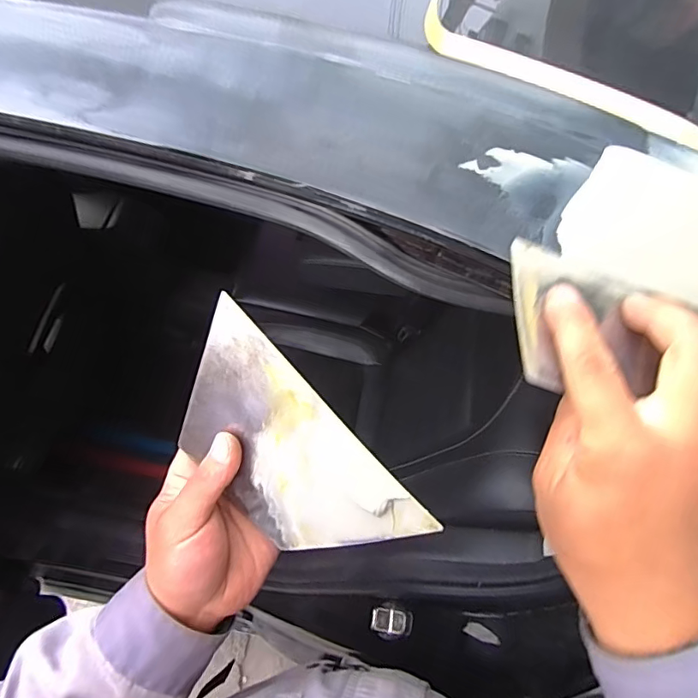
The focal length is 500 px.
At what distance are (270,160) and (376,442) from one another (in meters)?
0.861

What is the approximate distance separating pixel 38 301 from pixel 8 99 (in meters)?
0.885

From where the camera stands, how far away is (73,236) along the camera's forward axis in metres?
1.111

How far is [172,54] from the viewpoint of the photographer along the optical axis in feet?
0.871

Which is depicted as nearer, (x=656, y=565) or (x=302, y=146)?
(x=656, y=565)

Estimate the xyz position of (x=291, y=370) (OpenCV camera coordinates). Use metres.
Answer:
(-0.032, 0.013, 0.283)

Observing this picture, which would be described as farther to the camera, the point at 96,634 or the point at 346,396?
the point at 346,396

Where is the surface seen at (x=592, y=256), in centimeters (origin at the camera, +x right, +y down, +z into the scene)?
(12.7, -4.8, 26.2)

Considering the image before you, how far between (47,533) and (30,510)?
73 mm

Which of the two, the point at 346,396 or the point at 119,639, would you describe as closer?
the point at 119,639

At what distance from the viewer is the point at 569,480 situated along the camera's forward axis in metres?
0.221

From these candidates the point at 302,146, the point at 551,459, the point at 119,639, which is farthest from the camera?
the point at 119,639

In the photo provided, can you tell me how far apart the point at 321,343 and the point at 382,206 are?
926 mm

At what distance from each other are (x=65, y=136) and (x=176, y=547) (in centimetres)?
24.9

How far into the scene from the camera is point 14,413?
42.94 inches

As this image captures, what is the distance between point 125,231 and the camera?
122.4cm

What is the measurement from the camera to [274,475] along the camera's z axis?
0.312 meters

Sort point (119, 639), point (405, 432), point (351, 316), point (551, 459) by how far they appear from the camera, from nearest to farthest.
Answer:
point (551, 459), point (119, 639), point (405, 432), point (351, 316)

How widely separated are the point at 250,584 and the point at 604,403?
0.824ft

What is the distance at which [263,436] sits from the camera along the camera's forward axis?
0.994 ft

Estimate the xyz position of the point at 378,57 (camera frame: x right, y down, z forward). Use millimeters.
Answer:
(15, -144, 256)

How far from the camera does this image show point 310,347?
3.928 feet

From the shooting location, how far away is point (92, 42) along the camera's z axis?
27.0cm
